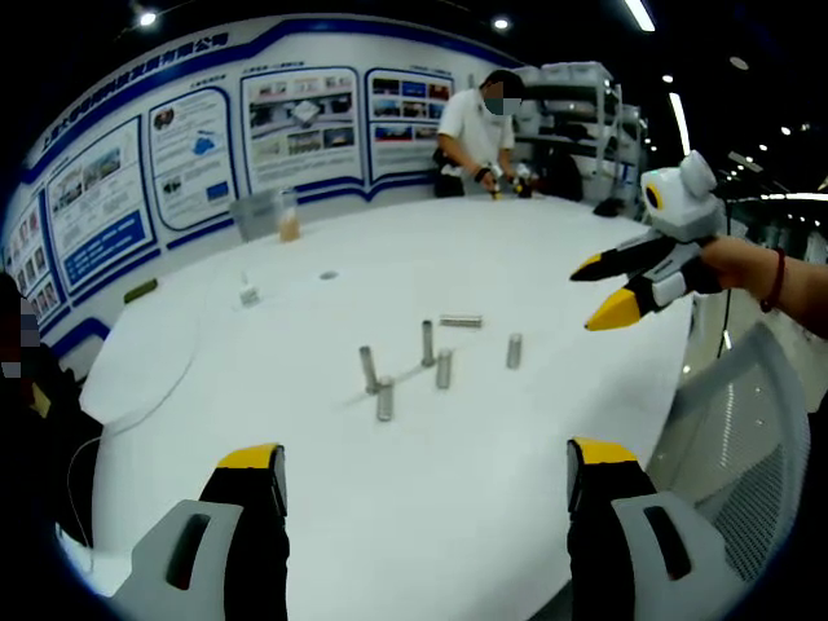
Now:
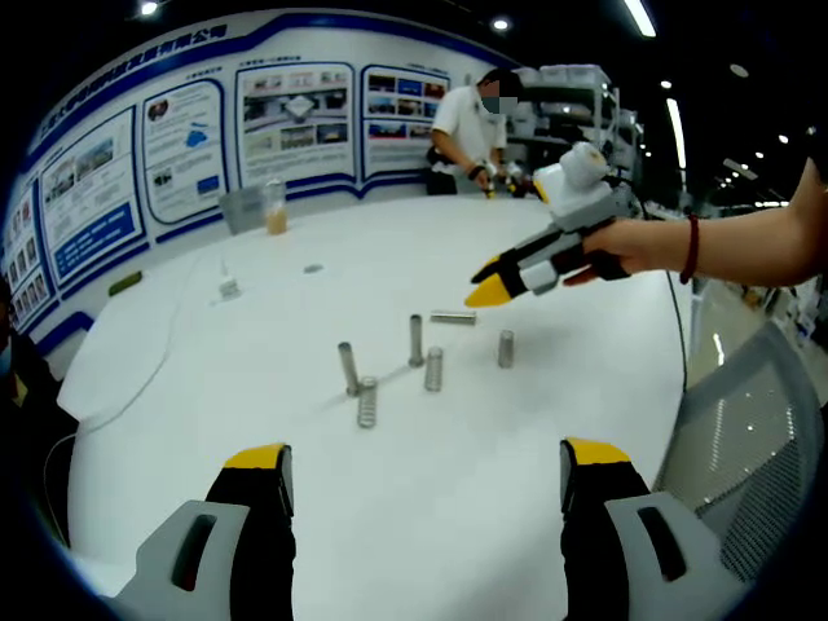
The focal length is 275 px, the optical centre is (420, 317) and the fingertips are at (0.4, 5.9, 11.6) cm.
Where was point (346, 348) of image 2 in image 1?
[365, 352]
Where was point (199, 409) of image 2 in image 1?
[225, 410]
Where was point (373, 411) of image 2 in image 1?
[390, 408]
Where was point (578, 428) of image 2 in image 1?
[579, 423]
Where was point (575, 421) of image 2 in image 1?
[576, 416]
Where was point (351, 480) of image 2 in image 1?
[370, 469]
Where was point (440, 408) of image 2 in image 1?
[451, 404]
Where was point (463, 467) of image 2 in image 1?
[472, 457]
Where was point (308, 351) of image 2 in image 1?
[328, 354]
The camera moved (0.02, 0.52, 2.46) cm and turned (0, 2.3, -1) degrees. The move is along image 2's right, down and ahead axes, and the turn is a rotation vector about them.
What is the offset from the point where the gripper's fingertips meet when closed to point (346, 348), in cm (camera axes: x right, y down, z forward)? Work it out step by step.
In image 1: (365, 352)
Lens distortion: small
Corrected for the turn = (365, 352) rotated by (0, -2.3, 1) degrees = (353, 351)
Parallax in x = 353 - 346 = 7 px, too small to triangulate
Depth by eye ≈ 22.4 cm
Right of the camera ≈ -6.3 cm
Down from the camera ≈ 2.7 cm
From the fingertips = (right, down, depth) - fingertips = (-6.3, 2.7, 22.4) - (0.4, 5.9, 11.6) = (-6.7, -3.2, 10.8) cm
Between the fingers? no
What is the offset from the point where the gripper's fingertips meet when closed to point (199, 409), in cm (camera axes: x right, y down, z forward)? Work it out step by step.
In image 1: (225, 410)
Lens distortion: too large to triangulate
Depth by eye ≈ 21.4 cm
Right of the camera ≈ -24.0 cm
Down from the camera ≈ 10.1 cm
From the fingertips = (right, down, depth) - fingertips = (-24.0, 10.1, 21.4) - (0.4, 5.9, 11.6) = (-24.4, 4.2, 9.8) cm
Between the fingers? no
